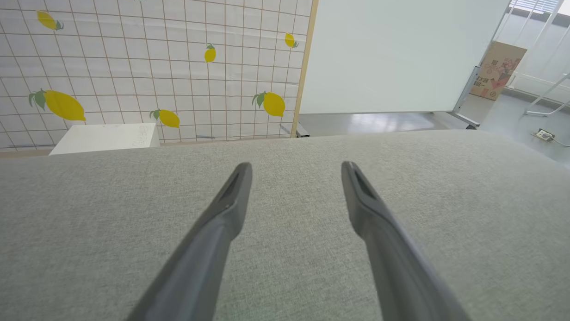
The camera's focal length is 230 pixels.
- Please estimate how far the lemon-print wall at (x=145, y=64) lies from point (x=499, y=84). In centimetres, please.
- 274.9 centimeters
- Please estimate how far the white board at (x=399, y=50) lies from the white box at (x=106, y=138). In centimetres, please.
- 117.5 centimeters
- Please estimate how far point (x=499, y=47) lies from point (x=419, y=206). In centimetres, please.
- 257.6 centimeters
